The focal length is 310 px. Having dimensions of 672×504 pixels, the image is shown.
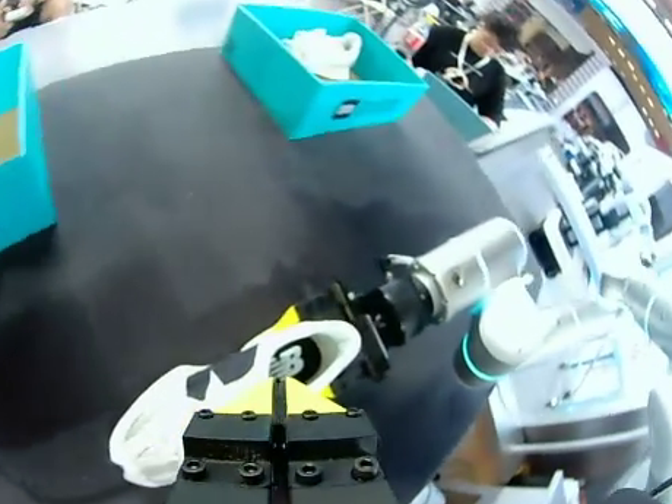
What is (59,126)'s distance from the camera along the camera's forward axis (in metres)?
0.320

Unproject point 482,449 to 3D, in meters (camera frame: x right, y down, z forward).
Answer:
(0.951, 1.153, 1.442)

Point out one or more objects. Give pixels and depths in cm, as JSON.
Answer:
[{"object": "shoe", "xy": [241, 377], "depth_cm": 26.2}]

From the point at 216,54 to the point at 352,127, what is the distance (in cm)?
34.8

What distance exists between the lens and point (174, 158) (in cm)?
40.9

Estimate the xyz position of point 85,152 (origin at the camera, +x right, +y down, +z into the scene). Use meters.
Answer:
(-0.367, -0.158, 0.334)

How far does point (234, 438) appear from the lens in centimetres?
7.0

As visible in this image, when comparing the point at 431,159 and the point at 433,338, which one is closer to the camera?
the point at 433,338

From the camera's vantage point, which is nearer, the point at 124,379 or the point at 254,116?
the point at 124,379

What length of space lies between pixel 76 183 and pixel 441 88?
1143 mm

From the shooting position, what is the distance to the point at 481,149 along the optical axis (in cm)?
267.5

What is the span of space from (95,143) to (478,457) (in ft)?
7.045

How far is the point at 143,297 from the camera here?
1.045ft

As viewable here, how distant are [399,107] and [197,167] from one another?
49.1 cm

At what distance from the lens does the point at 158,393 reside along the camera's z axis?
0.824ft

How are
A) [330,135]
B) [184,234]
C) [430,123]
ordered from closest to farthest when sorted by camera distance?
[184,234]
[330,135]
[430,123]

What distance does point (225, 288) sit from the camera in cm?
37.8

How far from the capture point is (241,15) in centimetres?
45.4
